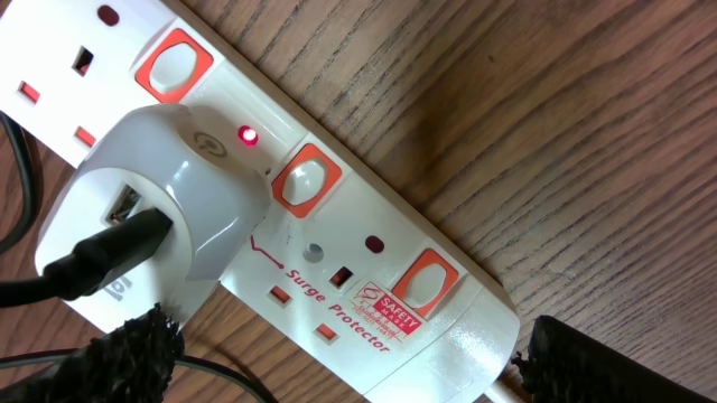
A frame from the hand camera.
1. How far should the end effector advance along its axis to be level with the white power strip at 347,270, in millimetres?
31 millimetres
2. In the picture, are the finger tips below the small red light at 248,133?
yes
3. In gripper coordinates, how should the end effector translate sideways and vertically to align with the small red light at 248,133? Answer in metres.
left 0.034 metres, up 0.042 metres
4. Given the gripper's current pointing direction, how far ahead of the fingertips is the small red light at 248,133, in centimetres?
4.1 centimetres
